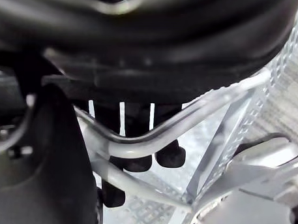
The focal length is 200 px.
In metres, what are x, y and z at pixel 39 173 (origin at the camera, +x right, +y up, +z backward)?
(-0.030, -0.017, -0.052)

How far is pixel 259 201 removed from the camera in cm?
19.8

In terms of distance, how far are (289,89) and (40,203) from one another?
2.027ft

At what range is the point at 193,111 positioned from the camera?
0.106 meters

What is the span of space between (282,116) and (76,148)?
57.9 centimetres

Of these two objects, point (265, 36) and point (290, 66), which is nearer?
point (265, 36)

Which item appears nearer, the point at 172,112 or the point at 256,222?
the point at 172,112

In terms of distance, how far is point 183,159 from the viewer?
0.128 metres

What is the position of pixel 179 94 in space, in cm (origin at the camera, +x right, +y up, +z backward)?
(1.0, 0.6, -6.7)

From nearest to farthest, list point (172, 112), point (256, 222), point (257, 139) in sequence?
point (172, 112), point (256, 222), point (257, 139)

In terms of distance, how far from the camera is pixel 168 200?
0.141 meters

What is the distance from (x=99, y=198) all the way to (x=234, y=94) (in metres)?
0.109

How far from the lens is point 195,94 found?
70 mm

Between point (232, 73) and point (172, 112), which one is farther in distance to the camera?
point (172, 112)

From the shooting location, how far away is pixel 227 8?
0.047m

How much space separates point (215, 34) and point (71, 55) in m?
0.036

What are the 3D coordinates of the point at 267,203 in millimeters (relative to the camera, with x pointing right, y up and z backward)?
(118, -91, -191)

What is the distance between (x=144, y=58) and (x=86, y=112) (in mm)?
55

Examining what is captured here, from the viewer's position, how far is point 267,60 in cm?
6.4

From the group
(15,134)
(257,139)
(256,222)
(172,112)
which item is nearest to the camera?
(15,134)

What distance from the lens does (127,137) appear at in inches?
3.78

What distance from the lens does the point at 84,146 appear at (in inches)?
2.87

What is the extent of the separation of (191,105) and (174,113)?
0.010 meters
